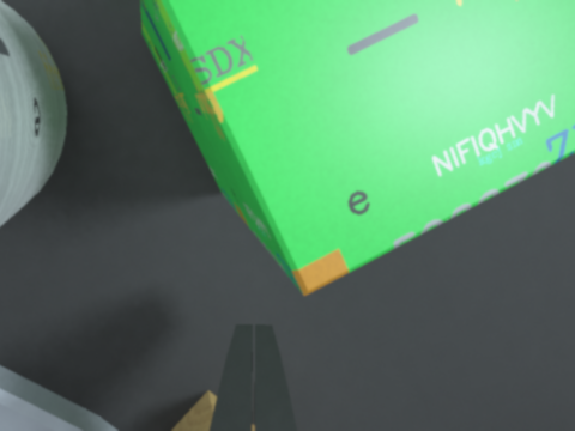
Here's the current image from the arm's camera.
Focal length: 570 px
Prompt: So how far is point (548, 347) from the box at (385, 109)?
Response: 7 in

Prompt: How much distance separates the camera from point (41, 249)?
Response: 6 in

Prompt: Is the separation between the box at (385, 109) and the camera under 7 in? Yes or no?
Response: yes

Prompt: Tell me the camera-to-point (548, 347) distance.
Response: 8 in

